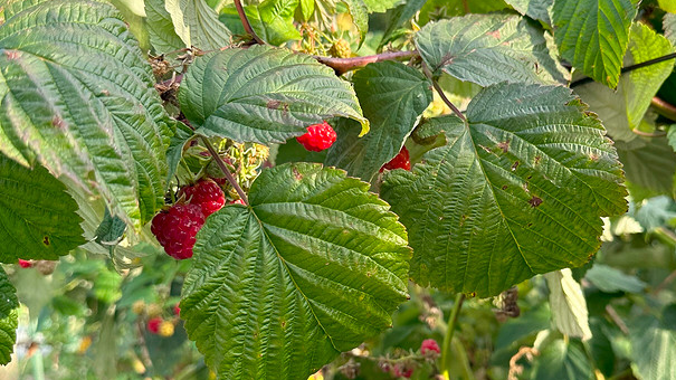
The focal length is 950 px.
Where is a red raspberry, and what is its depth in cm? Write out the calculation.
Location: (178, 228)
Opposite edges: (168, 255), (189, 203)
Apparent size = √((189 - 168)² + (255 - 203)²) = 56 px
Actual size ≈ 1.9 cm
Depth = focal length × actual size / apparent size = 950 × 1.9 / 56 = 32.2 cm
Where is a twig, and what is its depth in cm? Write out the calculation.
Location: (225, 169)
Opposite edges: (201, 135), (248, 205)
Apparent size = √((248 - 201)² + (205 - 135)²) = 84 px
Actual size ≈ 2.7 cm
Depth = focal length × actual size / apparent size = 950 × 2.7 / 84 = 30.5 cm
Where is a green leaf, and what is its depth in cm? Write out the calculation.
Location: (508, 190)
Opposite edges: (412, 262), (600, 127)
Apparent size = √((600 - 412)² + (262 - 127)²) = 231 px
Actual size ≈ 7.9 cm
Depth = focal length × actual size / apparent size = 950 × 7.9 / 231 = 32.5 cm
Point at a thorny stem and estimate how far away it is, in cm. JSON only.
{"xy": [239, 2], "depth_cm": 34.3}
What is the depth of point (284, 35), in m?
0.369
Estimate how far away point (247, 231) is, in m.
0.301
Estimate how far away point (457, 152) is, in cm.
33.4
